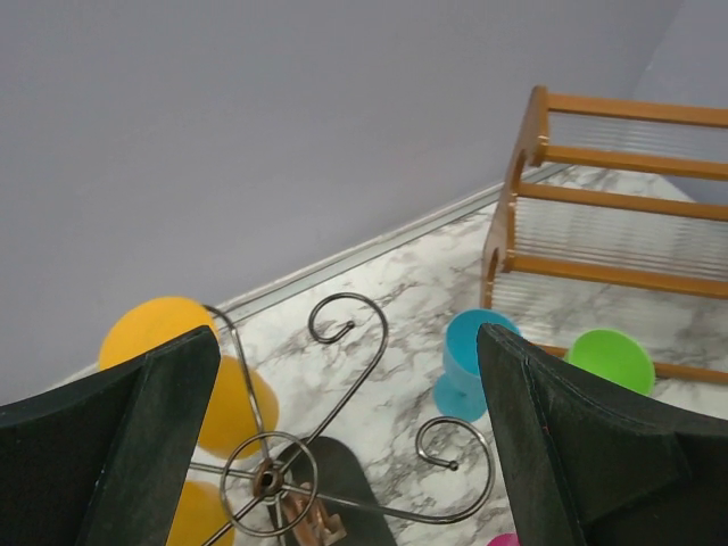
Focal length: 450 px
Tell me the distance from the viewpoint to the spot at (214, 180). Answer in centimeters. Return JSON.
Answer: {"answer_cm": 52.6}
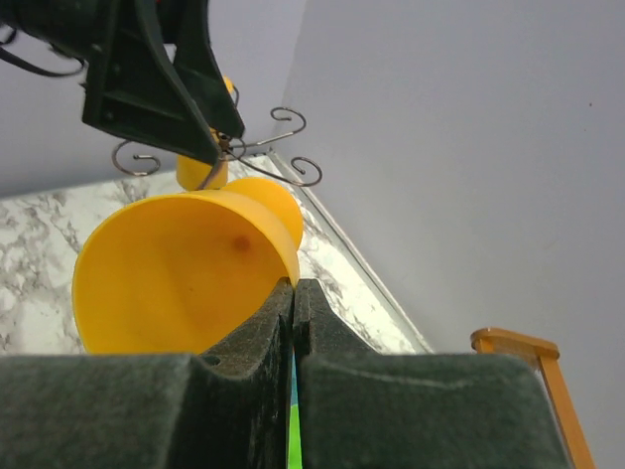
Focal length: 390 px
Tell me the distance from the viewpoint to the spot at (583, 231). Answer in centimeters. Return JSON.
Answer: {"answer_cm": 51.7}
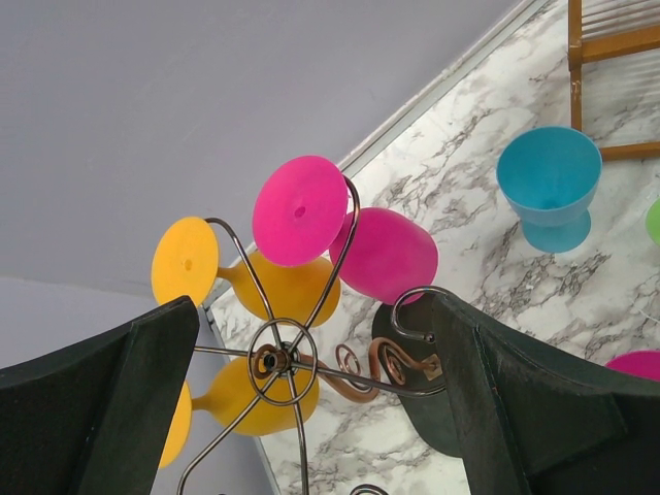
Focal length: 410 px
Tell me the distance from the viewpoint to the spot at (116, 78). Answer in centimeters. Return JSON.
Answer: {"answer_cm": 43.0}
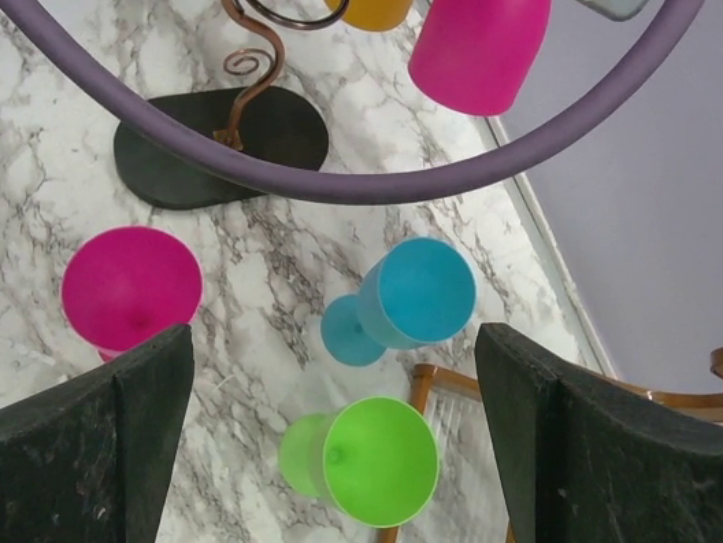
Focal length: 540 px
Tell me the distance from the viewpoint to the spot at (115, 151). Answer in centimeters. Return JSON.
Answer: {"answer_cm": 51.1}
